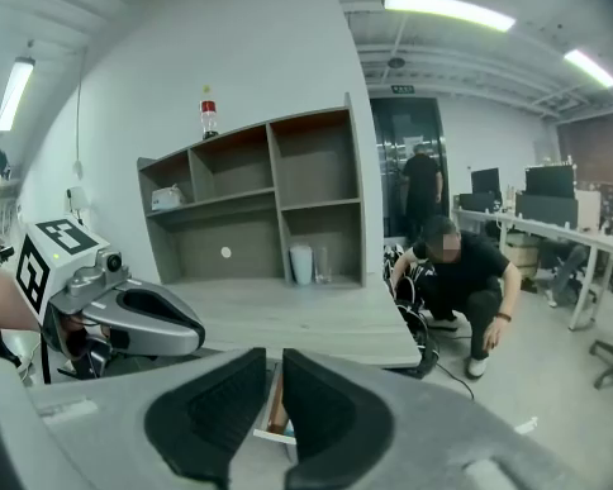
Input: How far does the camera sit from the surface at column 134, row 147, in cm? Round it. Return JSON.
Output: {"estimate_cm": 73}
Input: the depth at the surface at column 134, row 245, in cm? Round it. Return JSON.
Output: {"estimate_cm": 86}
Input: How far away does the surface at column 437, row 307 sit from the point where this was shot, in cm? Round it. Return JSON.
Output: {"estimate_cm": 136}
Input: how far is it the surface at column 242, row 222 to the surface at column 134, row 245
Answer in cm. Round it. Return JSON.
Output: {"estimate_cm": 76}
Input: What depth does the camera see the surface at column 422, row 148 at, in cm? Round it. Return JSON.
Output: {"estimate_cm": 294}
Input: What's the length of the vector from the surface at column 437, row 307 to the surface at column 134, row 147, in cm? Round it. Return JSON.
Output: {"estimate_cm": 231}
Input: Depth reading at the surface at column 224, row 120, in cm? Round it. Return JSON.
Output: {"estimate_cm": 67}
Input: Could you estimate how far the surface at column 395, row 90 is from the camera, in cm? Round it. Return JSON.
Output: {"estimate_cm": 235}
